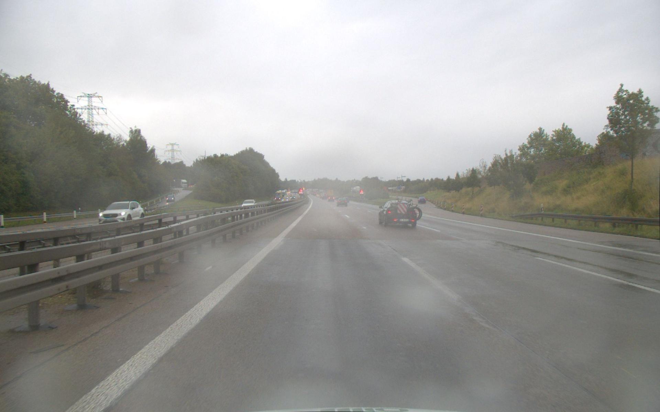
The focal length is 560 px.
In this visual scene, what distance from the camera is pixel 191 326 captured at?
21.2 ft

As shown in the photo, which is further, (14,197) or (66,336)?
(14,197)

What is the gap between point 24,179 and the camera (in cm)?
6137

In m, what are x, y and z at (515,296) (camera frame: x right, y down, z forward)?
(2.73, 1.36, 8.42)

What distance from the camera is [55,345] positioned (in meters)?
5.77

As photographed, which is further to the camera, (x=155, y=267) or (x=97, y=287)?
(x=155, y=267)

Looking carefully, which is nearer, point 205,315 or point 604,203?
point 205,315

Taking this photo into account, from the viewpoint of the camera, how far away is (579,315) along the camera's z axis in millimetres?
7063

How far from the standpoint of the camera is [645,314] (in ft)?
23.7

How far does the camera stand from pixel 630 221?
88.3 ft

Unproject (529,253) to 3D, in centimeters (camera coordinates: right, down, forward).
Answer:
(519, 130, 1479)

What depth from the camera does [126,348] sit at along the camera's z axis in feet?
18.0

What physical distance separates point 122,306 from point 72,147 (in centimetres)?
7403

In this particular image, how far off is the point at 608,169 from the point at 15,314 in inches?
1749

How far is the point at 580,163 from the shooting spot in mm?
51742

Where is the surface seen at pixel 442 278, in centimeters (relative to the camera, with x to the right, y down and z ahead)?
(197, 133, 1020)

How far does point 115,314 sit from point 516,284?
6333 mm

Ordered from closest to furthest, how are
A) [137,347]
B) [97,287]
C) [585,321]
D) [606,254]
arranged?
[137,347], [585,321], [97,287], [606,254]

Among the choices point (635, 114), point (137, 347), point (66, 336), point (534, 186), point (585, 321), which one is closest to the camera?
point (137, 347)

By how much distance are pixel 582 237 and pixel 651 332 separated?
51.7ft

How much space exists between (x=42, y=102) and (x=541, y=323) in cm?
8680

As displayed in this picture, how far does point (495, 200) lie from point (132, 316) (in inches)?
2487

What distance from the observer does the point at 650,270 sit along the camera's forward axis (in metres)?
11.6
